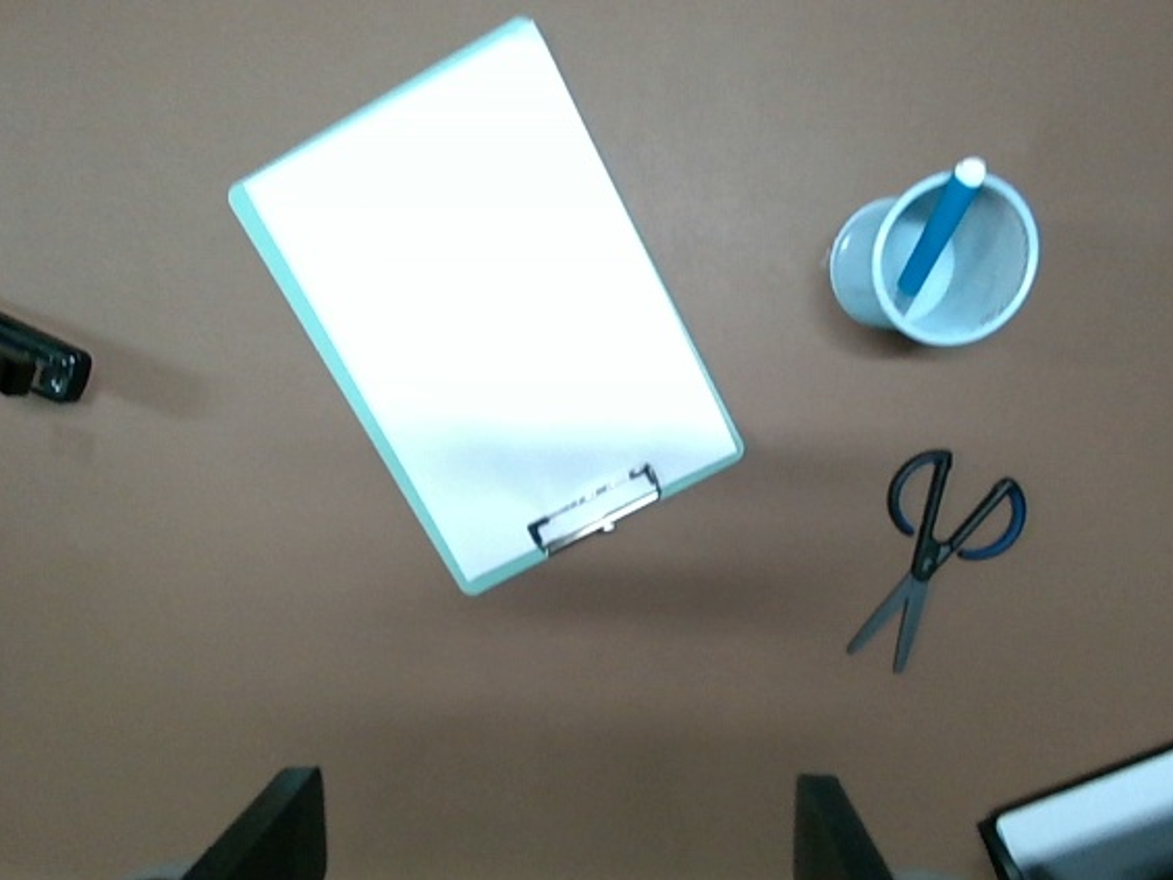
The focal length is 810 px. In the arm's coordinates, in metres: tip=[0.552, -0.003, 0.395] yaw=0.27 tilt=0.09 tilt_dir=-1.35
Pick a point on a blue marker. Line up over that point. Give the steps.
Blue marker: at (968, 177)
Where the gripper would land: (599, 473)
Offset right in the image ≈ 0.191 m
Offset up in the image ≈ 0.167 m
Image right, in the arm's axes = (cos(yaw), sin(yaw)) = (cos(0.27), sin(0.27)) = (0.964, 0.267)
Image up, in the arm's axes = (-sin(yaw), cos(yaw)) = (-0.267, 0.964)
Move = offset right × image right + offset up × image up = 0.191 × (0.964, 0.267) + 0.167 × (-0.267, 0.964) = (0.140, 0.212) m
New position = tip + move = (0.552, -0.003) + (0.140, 0.212) = (0.692, 0.209) m
Distance to move = √(0.140² + 0.212²) = 0.254 m
Lined up before moving (within 0.02 m)? 0.254 ≥ 0.02, so no
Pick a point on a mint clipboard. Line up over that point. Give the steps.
Mint clipboard: at (451, 243)
Where the gripper would land: (599, 473)
Offset right in the image ≈ -0.092 m
Offset up in the image ≈ 0.152 m
Image right, in the arm's axes = (cos(yaw), sin(yaw)) = (cos(0.27), sin(0.27)) = (0.964, 0.267)
Image up, in the arm's axes = (-sin(yaw), cos(yaw)) = (-0.267, 0.964)
Move = offset right × image right + offset up × image up = -0.092 × (0.964, 0.267) + 0.152 × (-0.267, 0.964) = (-0.129, 0.122) m
New position = tip + move = (0.552, -0.003) + (-0.129, 0.122) = (0.423, 0.119) m
Distance to move = √((-0.129)² + 0.122²) = 0.178 m
Lined up before moving (within 0.02 m)? 0.178 ≥ 0.02, so no
